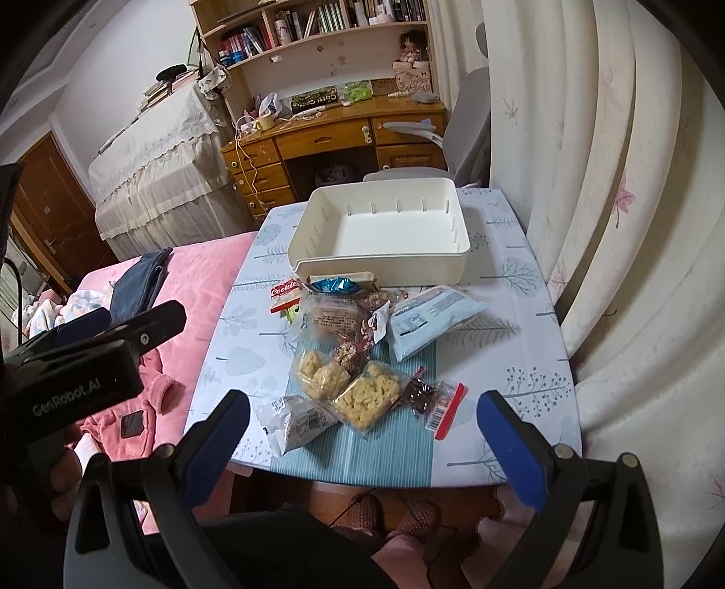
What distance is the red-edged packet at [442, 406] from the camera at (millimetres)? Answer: 365 millimetres
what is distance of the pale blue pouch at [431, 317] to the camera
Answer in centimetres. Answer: 38.0 centimetres
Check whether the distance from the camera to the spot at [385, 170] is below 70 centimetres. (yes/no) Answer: No
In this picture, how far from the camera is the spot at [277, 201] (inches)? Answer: 58.5 inches
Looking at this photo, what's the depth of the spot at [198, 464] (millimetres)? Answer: 71 millimetres
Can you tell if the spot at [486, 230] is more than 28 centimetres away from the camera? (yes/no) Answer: Yes
